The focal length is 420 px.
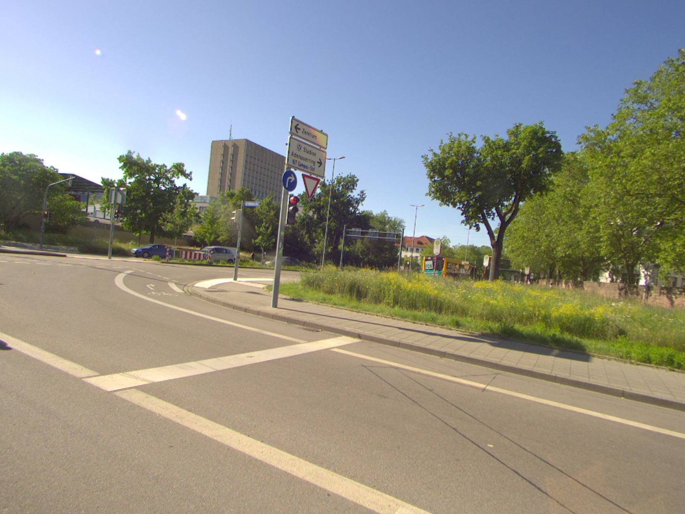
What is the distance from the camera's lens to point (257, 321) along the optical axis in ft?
33.4

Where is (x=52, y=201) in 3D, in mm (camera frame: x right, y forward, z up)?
(-29724, 41964, 5444)

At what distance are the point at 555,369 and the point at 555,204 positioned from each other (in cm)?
3513

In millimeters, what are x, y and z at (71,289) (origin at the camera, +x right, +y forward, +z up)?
(-7489, 11284, -859)

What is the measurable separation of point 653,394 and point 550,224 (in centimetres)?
4289

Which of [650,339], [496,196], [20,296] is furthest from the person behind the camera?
[496,196]

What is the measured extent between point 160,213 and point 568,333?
4779 cm

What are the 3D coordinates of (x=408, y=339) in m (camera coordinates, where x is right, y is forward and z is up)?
(1.50, 9.69, -1.81)

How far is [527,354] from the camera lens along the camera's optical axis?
9.45 metres

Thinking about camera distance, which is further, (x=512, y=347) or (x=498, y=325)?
(x=498, y=325)

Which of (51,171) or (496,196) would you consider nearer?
(496,196)

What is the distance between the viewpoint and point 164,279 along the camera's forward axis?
55.9 feet

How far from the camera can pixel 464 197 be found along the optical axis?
991 inches

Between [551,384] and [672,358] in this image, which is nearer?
[551,384]

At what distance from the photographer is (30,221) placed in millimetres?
49359

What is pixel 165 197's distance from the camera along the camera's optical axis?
5406 cm

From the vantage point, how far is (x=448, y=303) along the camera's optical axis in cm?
1350

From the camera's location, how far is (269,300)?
13.7m

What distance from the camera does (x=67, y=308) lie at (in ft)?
27.9

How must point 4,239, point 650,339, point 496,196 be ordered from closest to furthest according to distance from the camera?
1. point 650,339
2. point 496,196
3. point 4,239

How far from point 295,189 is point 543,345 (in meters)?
7.64

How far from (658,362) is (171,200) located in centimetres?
5194

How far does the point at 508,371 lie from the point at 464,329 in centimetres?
345
